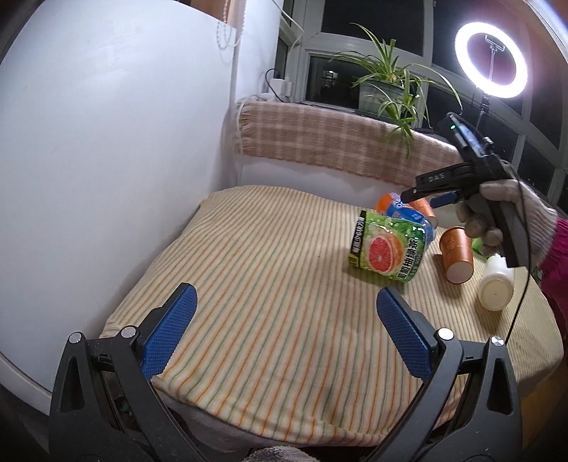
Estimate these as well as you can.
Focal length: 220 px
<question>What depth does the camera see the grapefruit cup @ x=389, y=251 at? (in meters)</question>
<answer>Close to 0.245 meters.</answer>
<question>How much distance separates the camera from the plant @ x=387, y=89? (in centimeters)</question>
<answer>45.0 centimeters, roughly.</answer>
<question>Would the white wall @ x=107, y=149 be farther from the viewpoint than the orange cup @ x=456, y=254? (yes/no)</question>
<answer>No.</answer>
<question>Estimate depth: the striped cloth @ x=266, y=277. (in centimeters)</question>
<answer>It's roughly 26.4 centimeters from the lens.</answer>
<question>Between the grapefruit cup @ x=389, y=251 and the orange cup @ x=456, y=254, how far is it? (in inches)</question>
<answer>They're about 5.9 inches apart.</answer>
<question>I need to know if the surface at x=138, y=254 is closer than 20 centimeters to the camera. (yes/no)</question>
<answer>No.</answer>
